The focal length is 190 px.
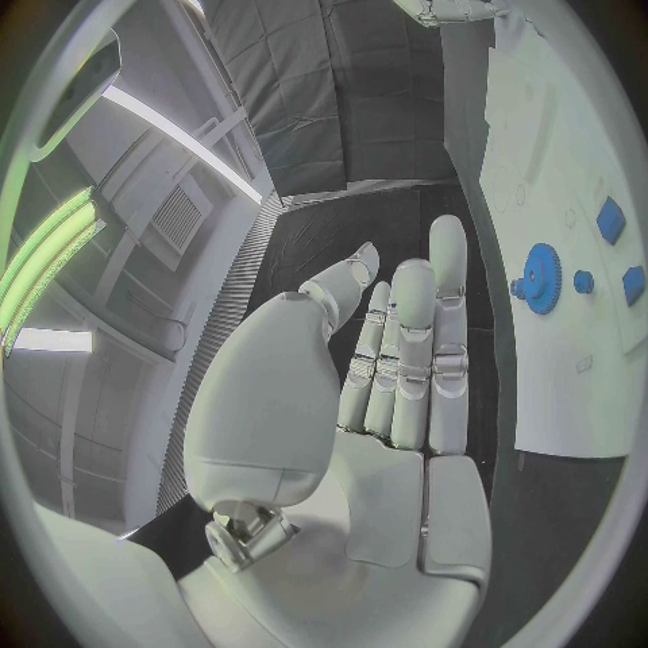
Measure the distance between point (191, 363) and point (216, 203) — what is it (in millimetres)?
1542

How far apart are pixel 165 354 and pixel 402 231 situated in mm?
1936

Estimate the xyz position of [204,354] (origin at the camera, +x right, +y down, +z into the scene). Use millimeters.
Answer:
(-866, 165, 1122)

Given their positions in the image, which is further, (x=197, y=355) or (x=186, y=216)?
(x=186, y=216)

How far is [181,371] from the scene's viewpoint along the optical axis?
1141 mm

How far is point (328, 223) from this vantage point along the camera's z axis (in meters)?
1.103

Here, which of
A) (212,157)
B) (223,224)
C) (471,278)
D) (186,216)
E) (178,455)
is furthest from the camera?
(223,224)

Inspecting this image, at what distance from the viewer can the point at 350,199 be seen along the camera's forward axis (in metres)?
1.123

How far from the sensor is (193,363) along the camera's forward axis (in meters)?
1.130

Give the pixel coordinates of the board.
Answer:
(566, 137)

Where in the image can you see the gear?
(543,280)

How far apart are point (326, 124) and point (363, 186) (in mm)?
424

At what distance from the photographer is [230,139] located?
1803mm

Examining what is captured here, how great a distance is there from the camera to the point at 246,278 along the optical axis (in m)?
1.234

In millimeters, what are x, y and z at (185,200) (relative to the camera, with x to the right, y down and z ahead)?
(-1438, -1015, 1377)

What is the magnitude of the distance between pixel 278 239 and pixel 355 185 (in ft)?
2.094

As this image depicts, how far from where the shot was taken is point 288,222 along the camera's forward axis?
1294 millimetres

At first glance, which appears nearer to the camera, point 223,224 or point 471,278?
point 471,278

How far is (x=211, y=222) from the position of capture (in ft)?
5.653
